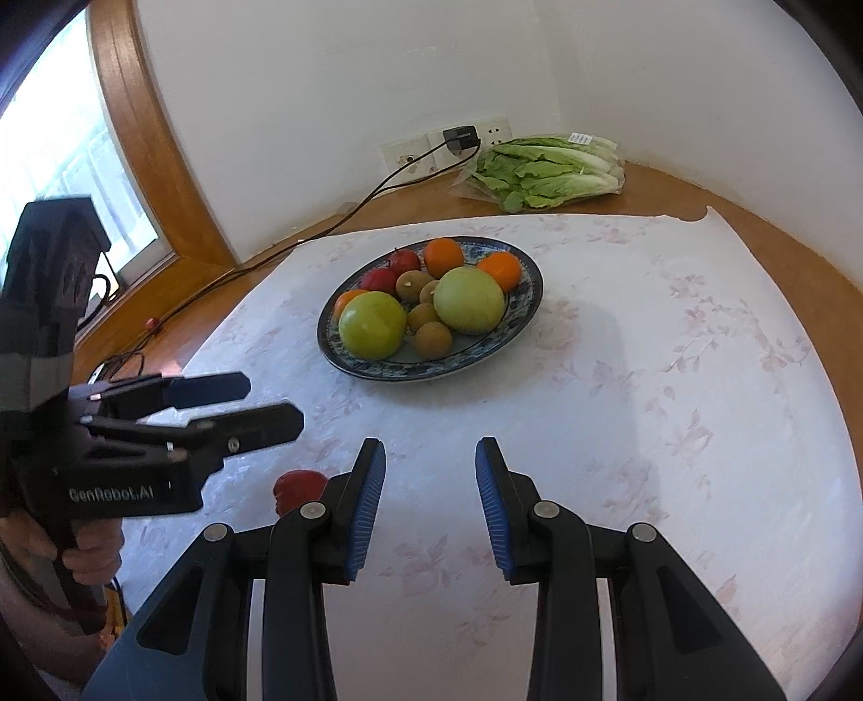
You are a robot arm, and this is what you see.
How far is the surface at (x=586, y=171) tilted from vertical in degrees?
56°.
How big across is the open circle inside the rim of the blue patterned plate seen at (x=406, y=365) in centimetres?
16 centimeters.
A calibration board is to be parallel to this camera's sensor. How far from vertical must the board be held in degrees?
42°.
